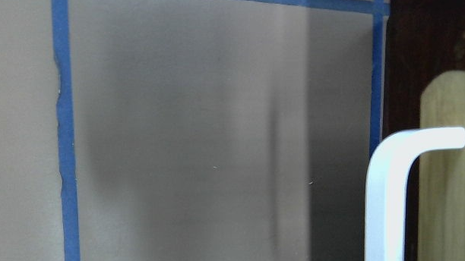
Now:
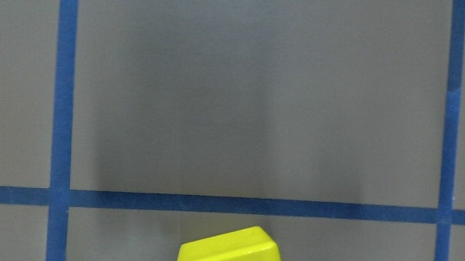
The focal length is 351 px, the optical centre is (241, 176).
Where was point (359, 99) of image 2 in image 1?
out of view
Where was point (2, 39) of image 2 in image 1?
out of view
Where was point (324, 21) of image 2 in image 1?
out of view
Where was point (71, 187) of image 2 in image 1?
out of view
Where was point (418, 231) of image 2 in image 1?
out of view
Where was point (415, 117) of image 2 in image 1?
out of view
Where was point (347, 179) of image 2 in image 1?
out of view
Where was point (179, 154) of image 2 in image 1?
out of view
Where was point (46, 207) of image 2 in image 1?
out of view
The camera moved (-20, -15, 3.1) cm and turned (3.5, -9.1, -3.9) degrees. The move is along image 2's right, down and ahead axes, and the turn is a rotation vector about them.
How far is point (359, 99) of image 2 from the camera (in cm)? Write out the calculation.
In image 1: out of view, so can't triangulate
Depth ~ 21.5 cm
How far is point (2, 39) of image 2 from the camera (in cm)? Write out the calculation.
In image 1: out of view, so can't triangulate
Depth ~ 19.2 cm
